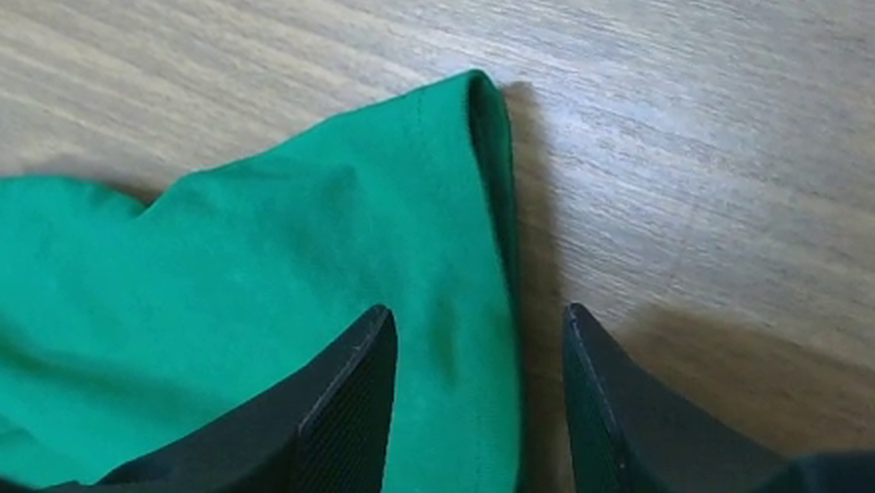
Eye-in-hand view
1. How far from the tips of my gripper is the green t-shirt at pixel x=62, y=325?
157 mm
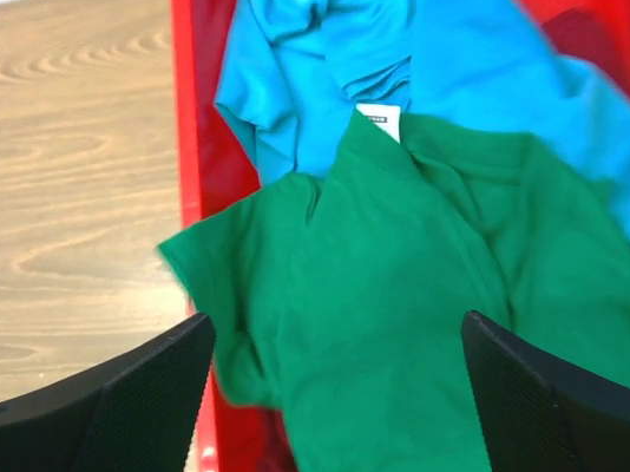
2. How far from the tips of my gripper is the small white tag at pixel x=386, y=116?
155 mm
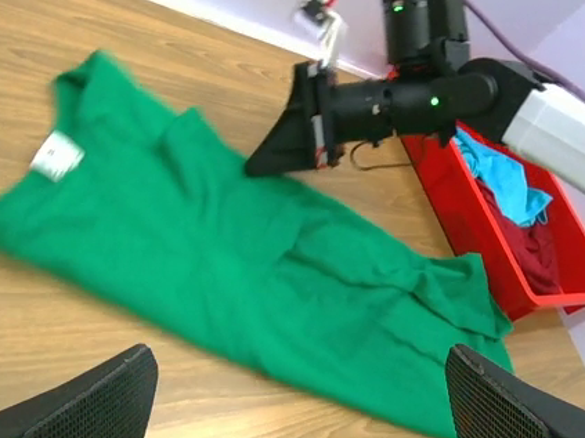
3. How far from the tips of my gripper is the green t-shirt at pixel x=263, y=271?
365 mm
